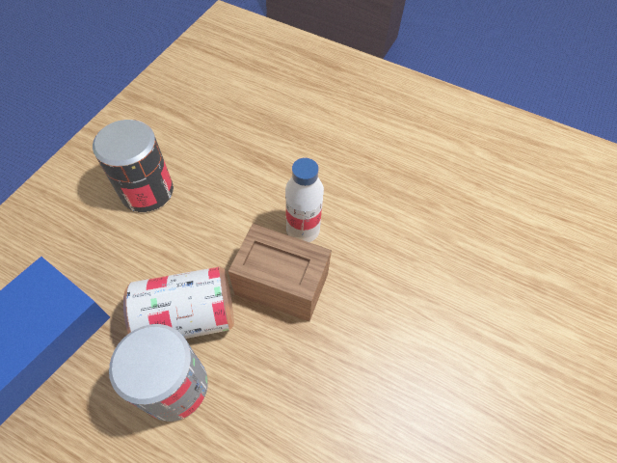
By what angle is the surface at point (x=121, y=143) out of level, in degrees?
0
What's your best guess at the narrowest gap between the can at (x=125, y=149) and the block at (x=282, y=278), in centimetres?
14.6
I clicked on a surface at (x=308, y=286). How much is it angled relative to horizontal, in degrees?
0
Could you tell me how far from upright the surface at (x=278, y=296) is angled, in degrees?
0
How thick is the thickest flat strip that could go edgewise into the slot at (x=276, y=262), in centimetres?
3.4
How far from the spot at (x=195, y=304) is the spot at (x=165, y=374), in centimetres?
9.3
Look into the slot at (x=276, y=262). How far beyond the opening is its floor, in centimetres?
0.6
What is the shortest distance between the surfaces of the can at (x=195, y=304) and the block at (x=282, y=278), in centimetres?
0.4
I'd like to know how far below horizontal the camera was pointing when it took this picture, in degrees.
59
